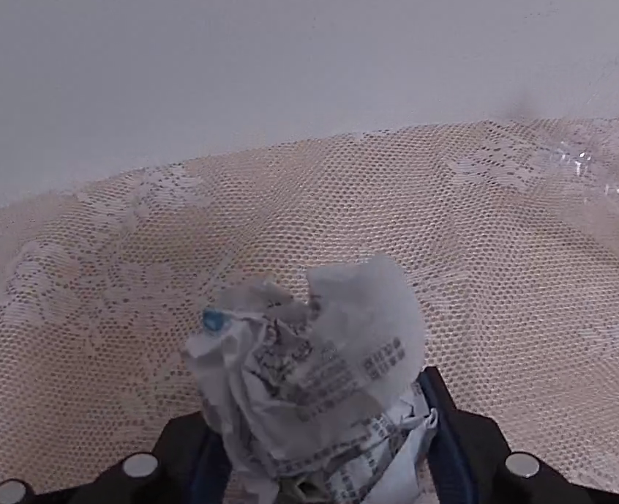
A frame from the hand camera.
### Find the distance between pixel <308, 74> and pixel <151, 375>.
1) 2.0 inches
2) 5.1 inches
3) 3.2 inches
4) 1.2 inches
2

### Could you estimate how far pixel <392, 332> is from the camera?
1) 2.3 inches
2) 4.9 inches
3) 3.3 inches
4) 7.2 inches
3

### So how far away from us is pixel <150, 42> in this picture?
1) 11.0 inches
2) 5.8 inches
2

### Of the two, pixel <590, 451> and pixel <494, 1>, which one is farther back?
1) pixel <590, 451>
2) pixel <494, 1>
2

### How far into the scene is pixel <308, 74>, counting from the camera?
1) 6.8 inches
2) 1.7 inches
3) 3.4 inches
1

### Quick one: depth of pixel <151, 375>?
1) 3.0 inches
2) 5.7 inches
2

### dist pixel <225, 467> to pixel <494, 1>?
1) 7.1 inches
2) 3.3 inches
1

